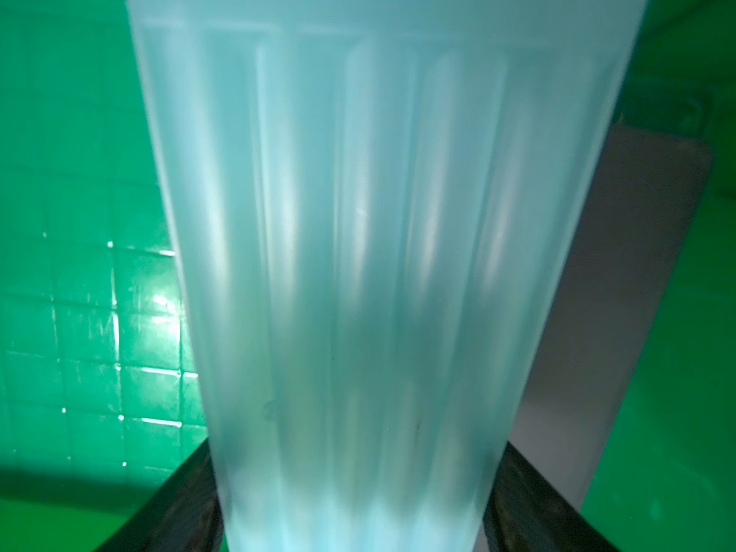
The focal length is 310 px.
pixel of the tray floor - (19,239)
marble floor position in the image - can't see any marble floor
